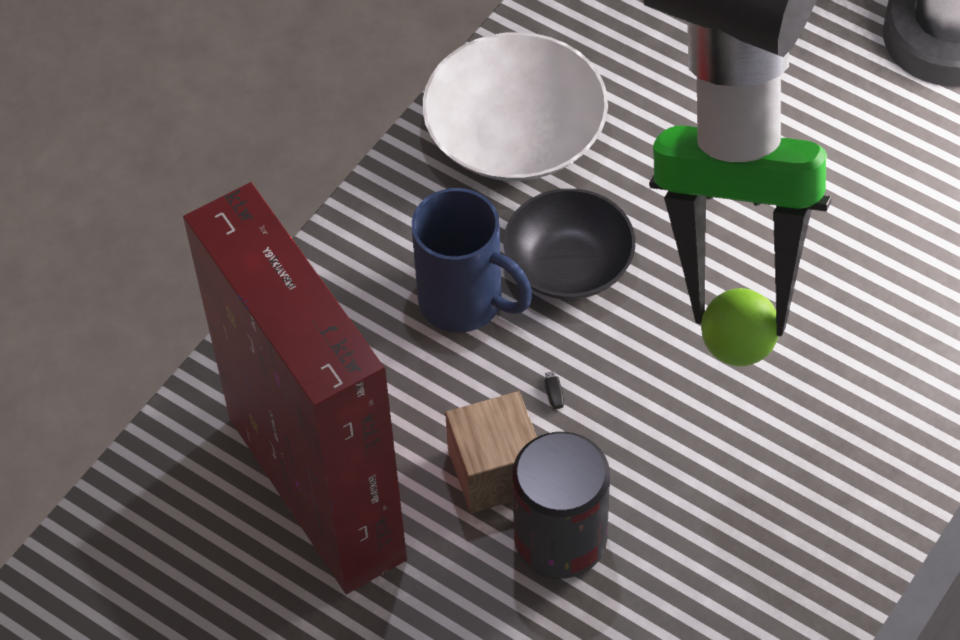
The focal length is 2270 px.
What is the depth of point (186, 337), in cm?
283.5
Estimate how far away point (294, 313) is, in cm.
158.3
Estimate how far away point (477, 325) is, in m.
1.911
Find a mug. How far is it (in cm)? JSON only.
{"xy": [466, 278], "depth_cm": 184.8}
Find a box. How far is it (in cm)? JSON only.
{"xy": [300, 385], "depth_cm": 155.1}
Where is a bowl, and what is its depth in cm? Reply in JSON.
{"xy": [570, 242], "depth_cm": 195.7}
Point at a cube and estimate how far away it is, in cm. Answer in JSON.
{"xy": [488, 447], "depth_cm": 178.1}
